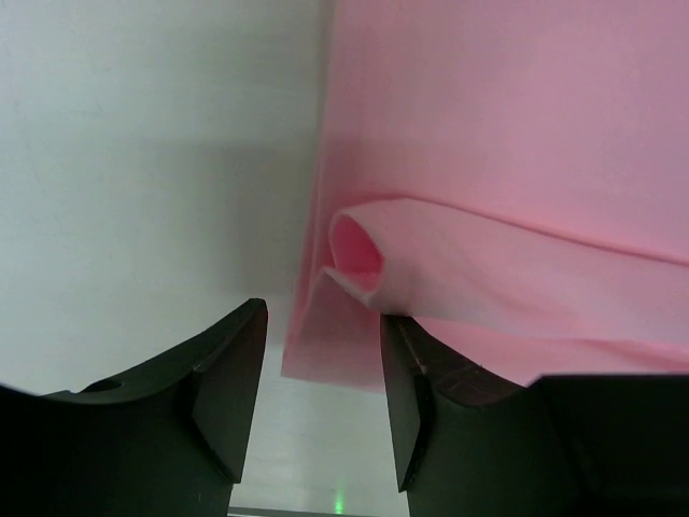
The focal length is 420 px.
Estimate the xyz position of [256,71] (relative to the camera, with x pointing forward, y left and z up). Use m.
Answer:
(0.123, 0.023, 0.056)

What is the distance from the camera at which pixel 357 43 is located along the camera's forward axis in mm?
117

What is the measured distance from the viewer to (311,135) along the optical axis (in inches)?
5.32

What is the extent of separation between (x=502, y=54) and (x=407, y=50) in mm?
26

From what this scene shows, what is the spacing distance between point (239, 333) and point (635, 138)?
0.133 meters

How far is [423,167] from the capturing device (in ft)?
0.458

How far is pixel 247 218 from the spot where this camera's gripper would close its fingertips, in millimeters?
44

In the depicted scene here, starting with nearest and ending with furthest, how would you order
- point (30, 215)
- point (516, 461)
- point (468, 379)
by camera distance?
point (516, 461), point (468, 379), point (30, 215)

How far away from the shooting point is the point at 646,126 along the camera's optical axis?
0.127m

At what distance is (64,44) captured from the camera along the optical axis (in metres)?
0.121

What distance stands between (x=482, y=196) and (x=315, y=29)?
2.99 inches

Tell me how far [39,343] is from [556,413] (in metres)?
0.251

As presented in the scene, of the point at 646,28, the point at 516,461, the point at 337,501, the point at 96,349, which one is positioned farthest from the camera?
the point at 337,501

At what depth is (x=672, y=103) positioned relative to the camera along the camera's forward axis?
0.403 feet

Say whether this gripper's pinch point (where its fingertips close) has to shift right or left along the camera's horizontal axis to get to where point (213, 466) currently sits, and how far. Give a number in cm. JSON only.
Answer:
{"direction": "left", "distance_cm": 2.1}

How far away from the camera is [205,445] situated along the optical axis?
3.33 inches

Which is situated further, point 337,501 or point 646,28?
point 337,501

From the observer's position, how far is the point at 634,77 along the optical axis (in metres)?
0.118

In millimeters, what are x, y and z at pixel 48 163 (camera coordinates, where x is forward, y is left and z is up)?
(147, 101, 35)

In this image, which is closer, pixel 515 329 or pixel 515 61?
pixel 515 61

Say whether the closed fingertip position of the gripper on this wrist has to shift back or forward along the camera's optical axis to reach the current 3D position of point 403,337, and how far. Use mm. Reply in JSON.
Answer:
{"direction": "back", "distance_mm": 44}

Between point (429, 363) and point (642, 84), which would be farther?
point (642, 84)

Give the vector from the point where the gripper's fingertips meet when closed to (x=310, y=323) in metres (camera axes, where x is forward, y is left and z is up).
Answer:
(0.033, 0.006, -0.010)

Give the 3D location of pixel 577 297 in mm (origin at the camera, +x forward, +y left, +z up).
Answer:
(161, -93, -14)

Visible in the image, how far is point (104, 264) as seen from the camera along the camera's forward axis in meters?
0.177

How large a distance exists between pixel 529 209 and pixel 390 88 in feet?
0.215

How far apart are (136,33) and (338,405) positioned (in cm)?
19.6
